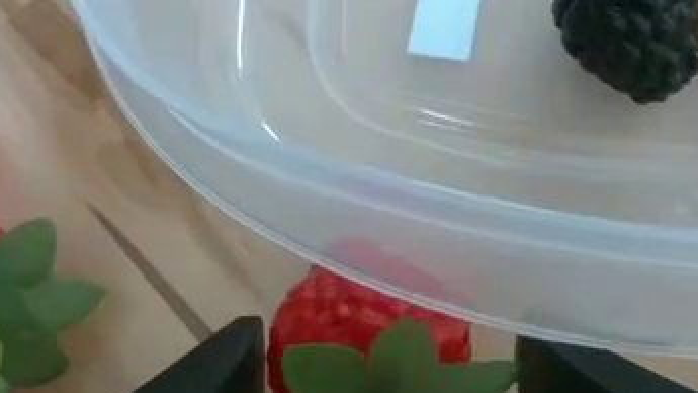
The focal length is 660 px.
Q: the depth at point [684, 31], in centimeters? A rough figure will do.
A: 11
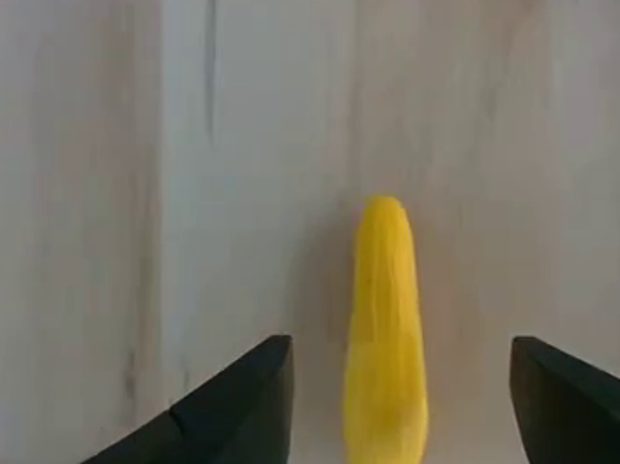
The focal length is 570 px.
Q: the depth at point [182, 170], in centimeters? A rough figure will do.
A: 14
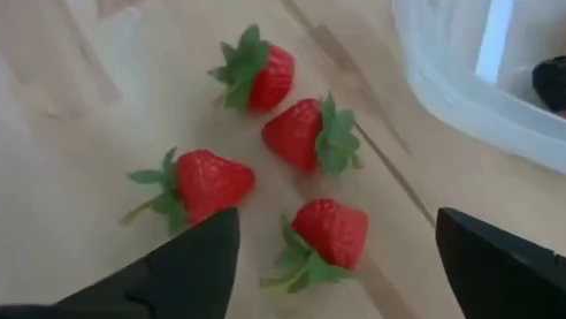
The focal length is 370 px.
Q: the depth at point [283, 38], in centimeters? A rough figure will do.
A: 20
